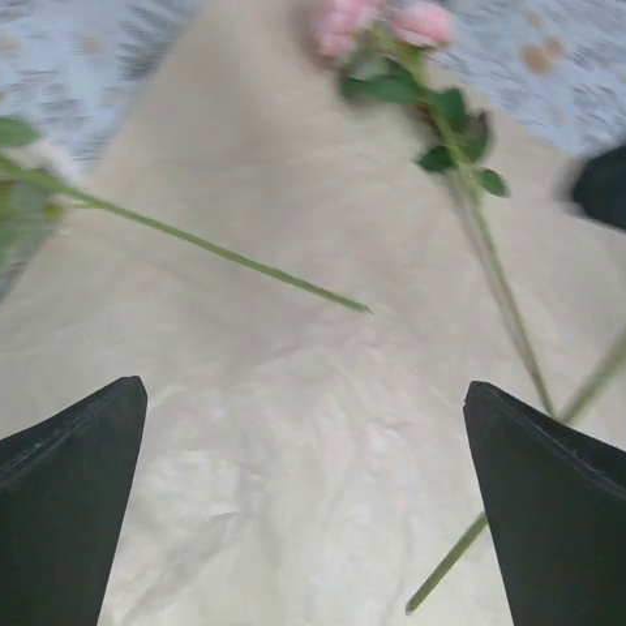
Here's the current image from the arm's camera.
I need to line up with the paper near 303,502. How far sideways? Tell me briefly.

0.7 cm to the left, more or less.

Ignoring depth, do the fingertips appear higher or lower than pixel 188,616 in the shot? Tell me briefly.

In the shot, the fingertips appear higher than pixel 188,616.

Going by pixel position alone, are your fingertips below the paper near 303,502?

No.

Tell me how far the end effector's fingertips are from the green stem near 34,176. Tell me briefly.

I'd put it at 27.7 cm.

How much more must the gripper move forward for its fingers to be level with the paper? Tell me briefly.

Looks like 7.5 cm.

